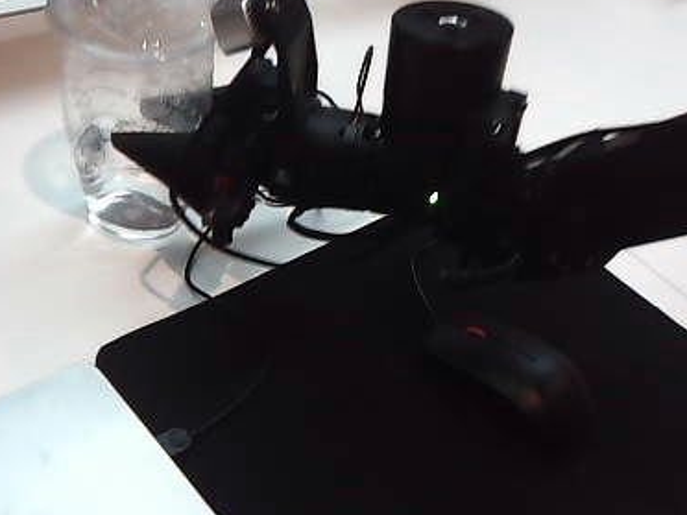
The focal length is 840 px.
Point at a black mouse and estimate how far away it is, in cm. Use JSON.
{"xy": [499, 355], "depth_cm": 51.3}
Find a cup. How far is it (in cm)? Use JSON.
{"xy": [133, 23], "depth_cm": 44.7}
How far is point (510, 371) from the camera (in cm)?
50.4
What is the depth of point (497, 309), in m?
0.58
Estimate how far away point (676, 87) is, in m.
0.85
